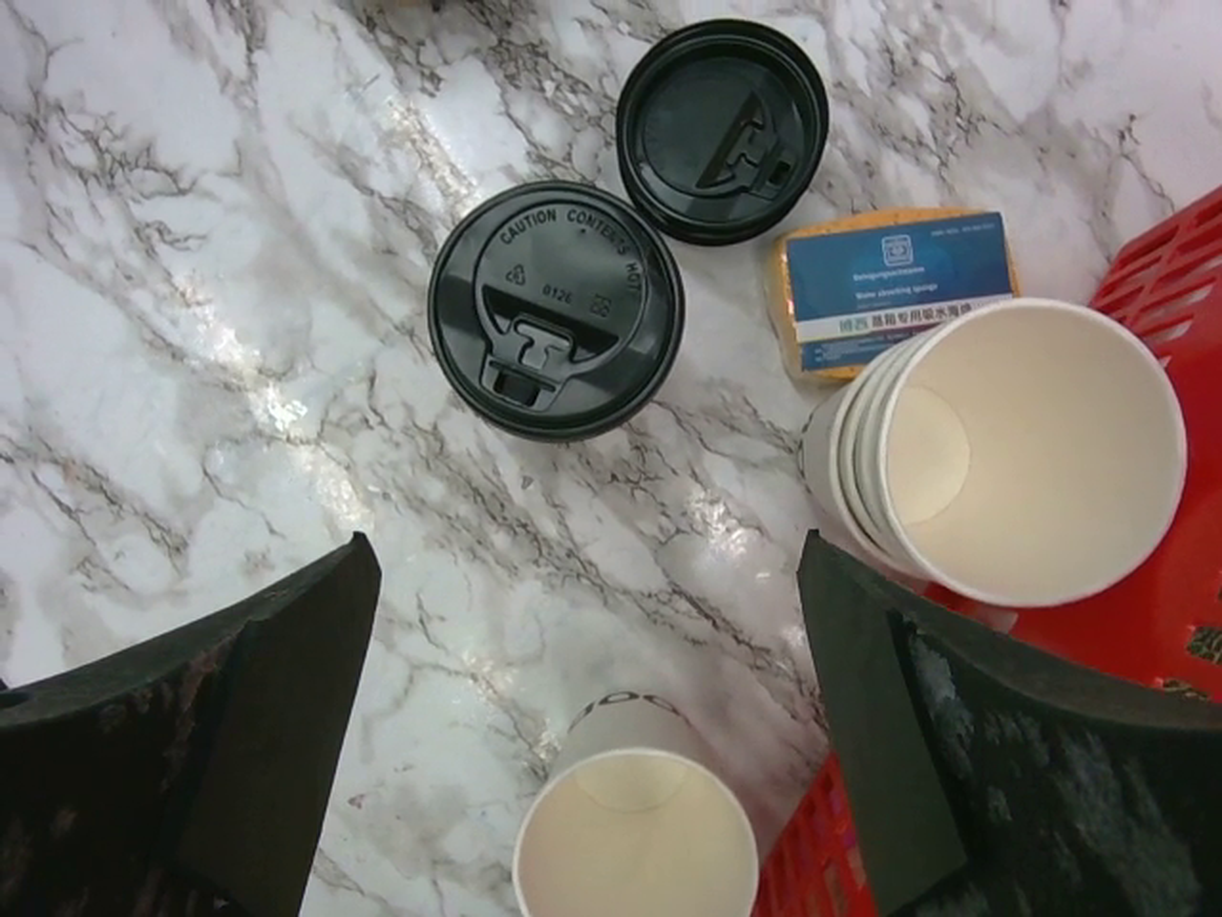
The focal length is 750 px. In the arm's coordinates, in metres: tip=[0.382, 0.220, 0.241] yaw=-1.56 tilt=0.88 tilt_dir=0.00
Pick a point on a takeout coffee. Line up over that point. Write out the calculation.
Takeout coffee: pixel (556, 308)
Going straight down, the gripper lands at: (597, 506)
Error right in the picture ~ -0.012 m
Error up in the picture ~ 0.073 m
Picture right, in the arm's axes = (cos(yaw), sin(yaw)) = (cos(-1.56), sin(-1.56)) = (0.011, -1.000)
Picture up, in the arm's axes = (-sin(yaw), cos(yaw)) = (1.000, 0.011)
Move = error right * picture right + error up * picture up = -0.012 * (0.011, -1.000) + 0.073 * (1.000, 0.011) = (0.073, 0.013) m
New position = tip + move = (0.382, 0.220) + (0.073, 0.013) = (0.455, 0.233) m
Length of the move = sqrt(0.073**2 + 0.013**2) = 0.074 m
Lined up before moving (within 0.02 m)? 0.074 >= 0.02, so no
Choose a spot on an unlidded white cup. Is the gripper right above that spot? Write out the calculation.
Unlidded white cup: pixel (631, 841)
Going straight down, the gripper lands at: (597, 506)
Error right in the picture ~ 0.014 m
Error up in the picture ~ -0.154 m
Picture right, in the arm's axes = (cos(yaw), sin(yaw)) = (cos(-1.56), sin(-1.56)) = (0.011, -1.000)
Picture up, in the arm's axes = (-sin(yaw), cos(yaw)) = (1.000, 0.011)
Move = error right * picture right + error up * picture up = 0.014 * (0.011, -1.000) + (-0.154) * (1.000, 0.011) = (-0.154, -0.016) m
New position = tip + move = (0.382, 0.220) + (-0.154, -0.016) = (0.228, 0.204) m
Length of the move = sqrt((-0.154)**2 + (-0.016)**2) = 0.155 m
Lined up (within 0.02 m)? 0.155 >= 0.02, so no
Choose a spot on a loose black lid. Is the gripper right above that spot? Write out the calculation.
Loose black lid: pixel (724, 130)
Going straight down, the gripper lands at: (597, 506)
Error right in the picture ~ 0.059 m
Error up in the picture ~ 0.170 m
Picture right, in the arm's axes = (cos(yaw), sin(yaw)) = (cos(-1.56), sin(-1.56)) = (0.011, -1.000)
Picture up, in the arm's axes = (-sin(yaw), cos(yaw)) = (1.000, 0.011)
Move = error right * picture right + error up * picture up = 0.059 * (0.011, -1.000) + 0.170 * (1.000, 0.011) = (0.171, -0.057) m
New position = tip + move = (0.382, 0.220) + (0.171, -0.057) = (0.553, 0.163) m
Length of the move = sqrt(0.171**2 + (-0.057)**2) = 0.180 m
Lined up (within 0.02 m)? 0.180 >= 0.02, so no
